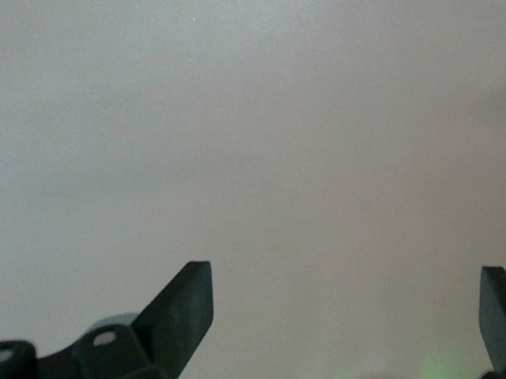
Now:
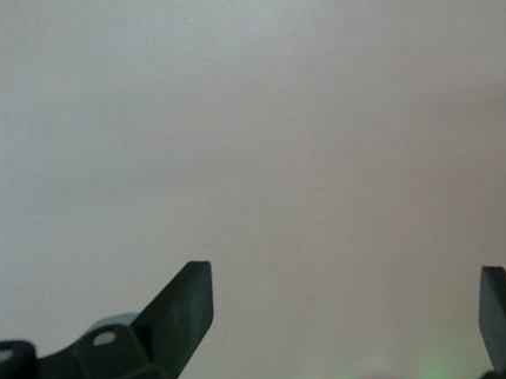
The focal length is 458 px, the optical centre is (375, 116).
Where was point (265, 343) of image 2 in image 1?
[266, 342]
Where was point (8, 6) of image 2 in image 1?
[12, 3]
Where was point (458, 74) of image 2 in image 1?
[462, 75]
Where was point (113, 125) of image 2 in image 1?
[116, 123]
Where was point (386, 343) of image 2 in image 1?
[387, 343]
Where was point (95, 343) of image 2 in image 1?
on the gripper
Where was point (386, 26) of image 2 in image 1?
[390, 26]
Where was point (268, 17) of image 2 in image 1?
[272, 16]
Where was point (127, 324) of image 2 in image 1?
on the gripper
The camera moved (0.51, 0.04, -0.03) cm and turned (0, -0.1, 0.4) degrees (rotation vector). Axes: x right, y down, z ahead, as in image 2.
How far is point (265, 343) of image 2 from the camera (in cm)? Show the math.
Match in image 1: (266, 342)
Lens distortion: small
Corrected for the turn = (266, 342) rotated by (0, 0.1, -0.4) degrees = (268, 343)
Shift in x = 268 - 265 = 3 px, too small to triangulate
Depth ≈ 70.6 cm
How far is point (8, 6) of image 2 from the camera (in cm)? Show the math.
Match in image 1: (12, 3)
Lens distortion: small
Corrected for the turn = (12, 3) rotated by (0, 0.1, -0.4) degrees = (13, 6)
Shift in x = 13 - 8 = 5 px, too small to triangulate
Depth ≈ 60.2 cm
